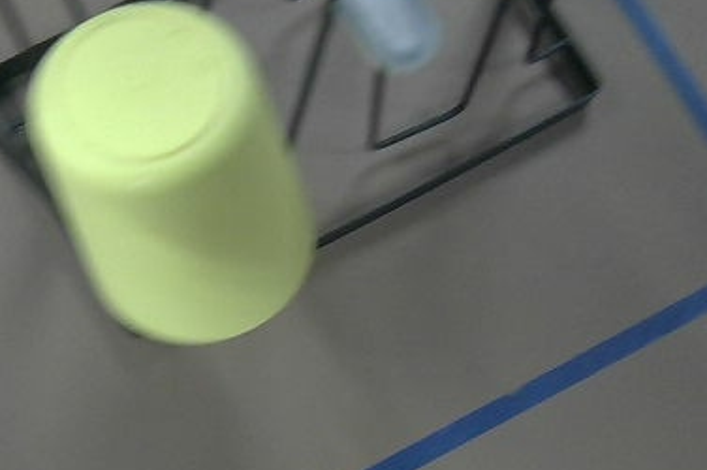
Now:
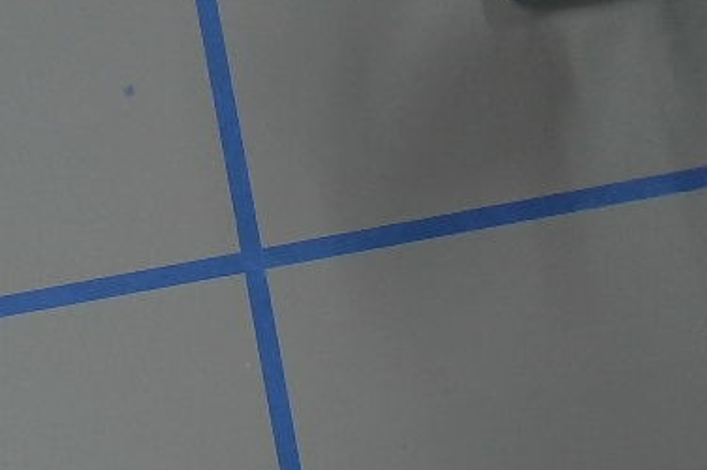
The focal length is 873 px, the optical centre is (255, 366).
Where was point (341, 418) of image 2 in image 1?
out of view
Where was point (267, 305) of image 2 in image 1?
out of view
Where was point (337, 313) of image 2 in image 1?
out of view
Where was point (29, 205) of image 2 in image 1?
out of view
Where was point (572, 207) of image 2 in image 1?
out of view
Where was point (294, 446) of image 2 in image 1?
out of view
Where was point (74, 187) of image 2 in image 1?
out of view
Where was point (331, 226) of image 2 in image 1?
out of view
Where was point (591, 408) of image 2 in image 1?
out of view
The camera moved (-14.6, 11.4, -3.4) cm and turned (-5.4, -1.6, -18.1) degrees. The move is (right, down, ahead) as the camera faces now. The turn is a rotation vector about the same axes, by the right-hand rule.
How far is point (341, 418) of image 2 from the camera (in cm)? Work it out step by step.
In image 1: out of view, so can't triangulate
Estimated depth ≈ 41.3 cm
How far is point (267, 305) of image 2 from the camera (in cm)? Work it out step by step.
In image 1: out of view, so can't triangulate
Estimated depth ≈ 41.6 cm
